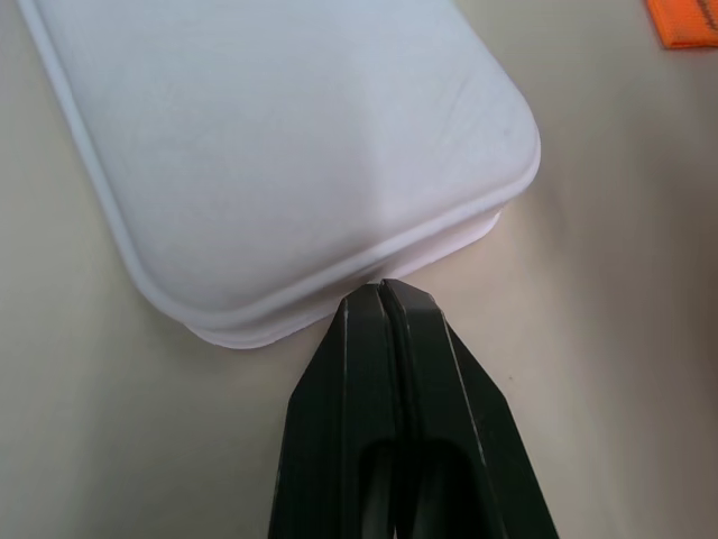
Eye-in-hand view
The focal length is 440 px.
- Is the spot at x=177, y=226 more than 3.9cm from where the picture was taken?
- Yes
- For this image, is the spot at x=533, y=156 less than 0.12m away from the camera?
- Yes
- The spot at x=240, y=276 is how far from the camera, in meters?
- 0.076m, roughly.
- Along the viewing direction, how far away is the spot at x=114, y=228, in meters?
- That's 0.085m.
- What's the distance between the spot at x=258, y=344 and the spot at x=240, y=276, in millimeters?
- It comes to 21mm.
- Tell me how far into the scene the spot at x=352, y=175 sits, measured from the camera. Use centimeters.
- About 8.4cm.
